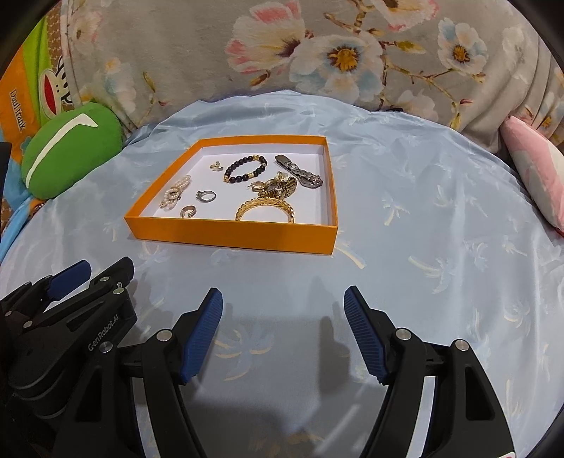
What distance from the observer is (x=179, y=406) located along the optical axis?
43mm

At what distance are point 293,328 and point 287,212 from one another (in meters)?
0.121

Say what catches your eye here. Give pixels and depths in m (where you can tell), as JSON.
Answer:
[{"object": "orange tray", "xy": [229, 235], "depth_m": 0.176}, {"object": "metal watch band", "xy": [299, 171]}, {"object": "silver ring", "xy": [206, 196]}, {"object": "gold ring", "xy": [188, 211]}, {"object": "pink pillow", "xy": [536, 169]}, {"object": "green cushion", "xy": [69, 150]}]

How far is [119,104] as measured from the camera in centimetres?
39.8

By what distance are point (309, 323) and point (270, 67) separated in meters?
0.502

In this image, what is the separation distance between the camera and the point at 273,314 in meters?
0.142

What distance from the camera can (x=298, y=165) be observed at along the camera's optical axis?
0.295 metres

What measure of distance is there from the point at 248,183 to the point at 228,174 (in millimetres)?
35

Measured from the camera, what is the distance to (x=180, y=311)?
142 mm

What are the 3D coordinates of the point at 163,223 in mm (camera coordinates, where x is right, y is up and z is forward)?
(-108, 13, 176)

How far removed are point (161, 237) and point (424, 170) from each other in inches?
14.36

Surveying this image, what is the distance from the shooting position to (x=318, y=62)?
36.1 cm

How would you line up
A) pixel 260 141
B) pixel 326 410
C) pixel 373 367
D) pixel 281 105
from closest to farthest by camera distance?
pixel 373 367 → pixel 326 410 → pixel 260 141 → pixel 281 105

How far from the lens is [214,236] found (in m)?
0.179

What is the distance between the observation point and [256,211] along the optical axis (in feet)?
0.736

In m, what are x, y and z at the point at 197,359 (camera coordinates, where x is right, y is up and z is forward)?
(-0.035, -0.050, 0.074)

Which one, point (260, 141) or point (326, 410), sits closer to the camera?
point (326, 410)

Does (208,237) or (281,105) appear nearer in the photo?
(208,237)
